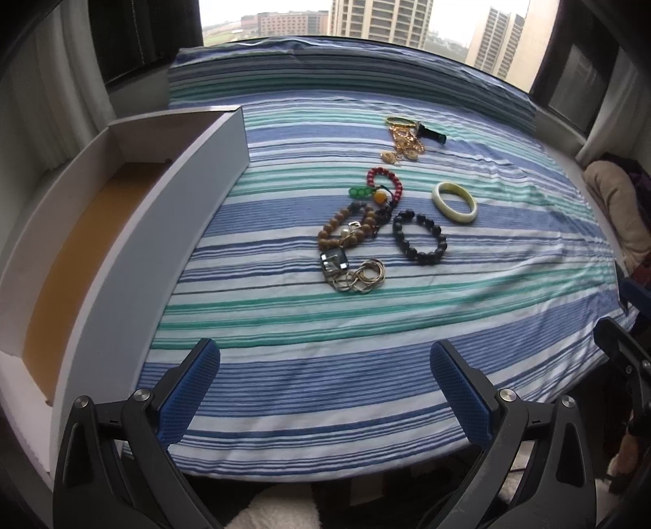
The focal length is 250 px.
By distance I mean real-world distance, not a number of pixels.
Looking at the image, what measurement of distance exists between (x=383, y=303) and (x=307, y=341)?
87mm

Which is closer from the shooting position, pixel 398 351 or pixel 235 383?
pixel 235 383

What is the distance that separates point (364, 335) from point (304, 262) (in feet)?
0.329

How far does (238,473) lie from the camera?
160mm

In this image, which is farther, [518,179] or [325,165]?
[518,179]

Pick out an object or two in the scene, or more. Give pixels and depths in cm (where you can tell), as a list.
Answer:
- pale jade bangle (453, 202)
- white box (122, 261): 15.9 cm
- black bead bracelet (420, 242)
- red bead bracelet (384, 183)
- striped bed cover (305, 366): 21.8 cm
- wooden bead bracelet (345, 228)

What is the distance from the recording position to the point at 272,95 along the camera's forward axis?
0.498 metres

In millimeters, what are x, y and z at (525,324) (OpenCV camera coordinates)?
(268, 73, 245)

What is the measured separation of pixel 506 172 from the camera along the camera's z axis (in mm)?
410

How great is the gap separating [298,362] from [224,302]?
0.098 meters

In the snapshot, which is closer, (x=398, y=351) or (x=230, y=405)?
(x=230, y=405)

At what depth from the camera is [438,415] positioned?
196mm

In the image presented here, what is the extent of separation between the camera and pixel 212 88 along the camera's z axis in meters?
0.482

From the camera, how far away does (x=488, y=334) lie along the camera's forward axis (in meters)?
0.239

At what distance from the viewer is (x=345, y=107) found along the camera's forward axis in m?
0.475

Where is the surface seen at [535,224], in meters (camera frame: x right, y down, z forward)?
(0.399, -0.084, 0.341)

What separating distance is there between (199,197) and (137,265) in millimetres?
111

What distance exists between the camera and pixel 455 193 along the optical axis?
353 mm
